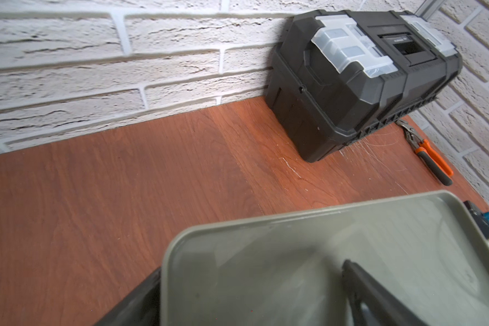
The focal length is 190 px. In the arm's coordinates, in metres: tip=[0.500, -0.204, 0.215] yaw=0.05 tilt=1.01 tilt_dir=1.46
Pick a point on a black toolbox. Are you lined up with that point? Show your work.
Black toolbox: at (360, 66)
Where the gripper would land, going straight down: (223, 276)
Gap right in the picture ≈ 0.152 m
Gap up in the picture ≈ 0.236 m
Picture right, in the arm's axes = (cos(yaw), sin(yaw)) = (cos(0.05), sin(0.05)) = (0.999, 0.050)
Picture up, in the arm's axes = (-sin(yaw), cos(yaw)) = (-0.050, 0.999)
Move = gap right * picture right + gap up * picture up = 0.152 * (0.999, 0.050) + 0.236 * (-0.050, 0.999) = (0.140, 0.243) m
New position = tip + move = (0.500, -0.204) + (0.140, 0.243) = (0.640, 0.039) m
Length of the move = sqrt(0.140^2 + 0.243^2) = 0.280 m
Lined up (within 0.02 m)? 0.280 >= 0.02, so no
